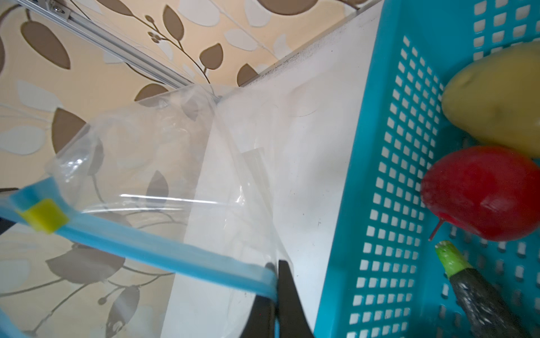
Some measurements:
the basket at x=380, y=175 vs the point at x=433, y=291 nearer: basket at x=380, y=175
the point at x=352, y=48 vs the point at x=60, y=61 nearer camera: point at x=352, y=48
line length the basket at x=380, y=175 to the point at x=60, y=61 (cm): 69.5
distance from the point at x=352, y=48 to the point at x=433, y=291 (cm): 30.1
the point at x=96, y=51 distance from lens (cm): 48.8
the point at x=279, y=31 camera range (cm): 39.6
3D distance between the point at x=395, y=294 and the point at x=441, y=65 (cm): 19.0
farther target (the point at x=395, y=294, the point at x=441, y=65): point at x=441, y=65
